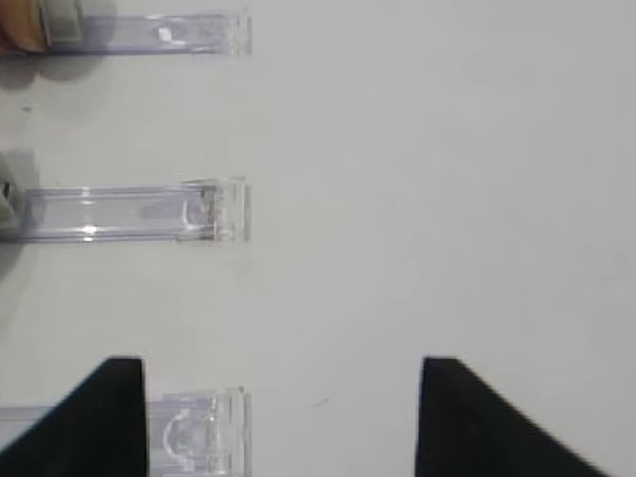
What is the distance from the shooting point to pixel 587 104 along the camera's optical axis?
45.7 centimetres

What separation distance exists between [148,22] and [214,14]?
1.65 inches

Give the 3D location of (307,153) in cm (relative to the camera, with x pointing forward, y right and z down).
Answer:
(42.0, -0.6, -4.7)

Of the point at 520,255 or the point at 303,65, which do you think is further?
the point at 303,65

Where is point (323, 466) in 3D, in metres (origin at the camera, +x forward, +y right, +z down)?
(0.309, 0.002, 0.092)

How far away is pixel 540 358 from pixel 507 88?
180 millimetres

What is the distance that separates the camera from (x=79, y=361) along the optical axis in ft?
1.09

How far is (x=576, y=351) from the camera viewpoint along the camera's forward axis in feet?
1.16

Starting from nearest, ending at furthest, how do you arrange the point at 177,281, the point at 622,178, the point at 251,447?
1. the point at 251,447
2. the point at 177,281
3. the point at 622,178

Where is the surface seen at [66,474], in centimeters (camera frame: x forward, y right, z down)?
(8.0, -2.7, 2.5)

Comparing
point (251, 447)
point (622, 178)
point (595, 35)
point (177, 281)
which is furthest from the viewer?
point (595, 35)

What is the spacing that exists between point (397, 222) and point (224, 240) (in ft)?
0.29

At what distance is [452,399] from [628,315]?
0.29m

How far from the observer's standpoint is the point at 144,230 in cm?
37.9

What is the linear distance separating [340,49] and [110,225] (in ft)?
0.61

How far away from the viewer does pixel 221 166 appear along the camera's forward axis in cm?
41.1

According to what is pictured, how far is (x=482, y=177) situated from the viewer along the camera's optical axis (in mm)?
417

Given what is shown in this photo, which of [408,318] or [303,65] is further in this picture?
[303,65]

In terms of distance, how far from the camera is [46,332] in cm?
33.9

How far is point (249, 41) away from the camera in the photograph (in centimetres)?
47.6

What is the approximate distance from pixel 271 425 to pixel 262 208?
12.0 centimetres

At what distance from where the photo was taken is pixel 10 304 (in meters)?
0.35
